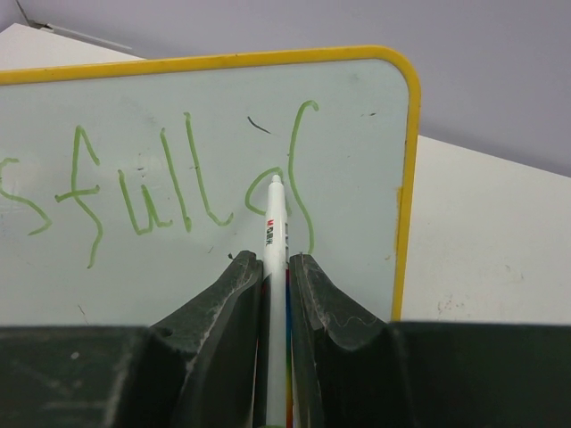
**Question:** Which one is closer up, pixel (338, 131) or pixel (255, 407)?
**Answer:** Pixel (255, 407)

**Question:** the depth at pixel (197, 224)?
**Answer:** 8.1 inches

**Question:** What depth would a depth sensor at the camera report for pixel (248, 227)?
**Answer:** 8.2 inches

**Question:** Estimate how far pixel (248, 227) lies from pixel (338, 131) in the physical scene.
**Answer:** 2.7 inches

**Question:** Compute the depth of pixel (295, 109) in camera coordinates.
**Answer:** 7.3 inches

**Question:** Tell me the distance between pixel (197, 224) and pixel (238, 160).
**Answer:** 1.6 inches

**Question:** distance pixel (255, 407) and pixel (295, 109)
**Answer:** 5.2 inches

